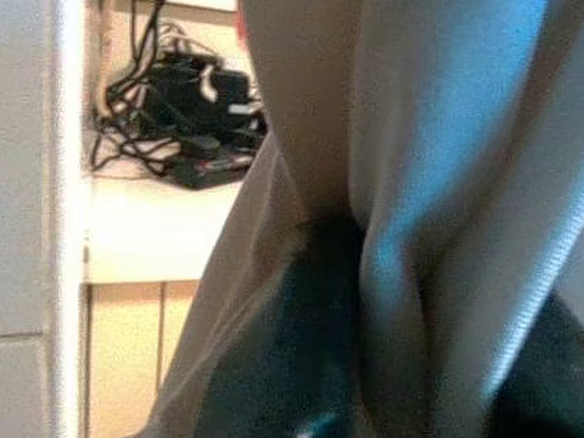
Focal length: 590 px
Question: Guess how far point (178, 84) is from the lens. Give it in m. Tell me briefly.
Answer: Close to 0.815 meters.

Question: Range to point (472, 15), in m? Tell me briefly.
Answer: It's roughly 0.058 meters from the lens.

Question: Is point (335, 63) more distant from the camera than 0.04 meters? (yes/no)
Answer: yes

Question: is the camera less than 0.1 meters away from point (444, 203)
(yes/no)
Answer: yes

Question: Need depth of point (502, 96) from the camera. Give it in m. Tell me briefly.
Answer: 0.060 meters or so.

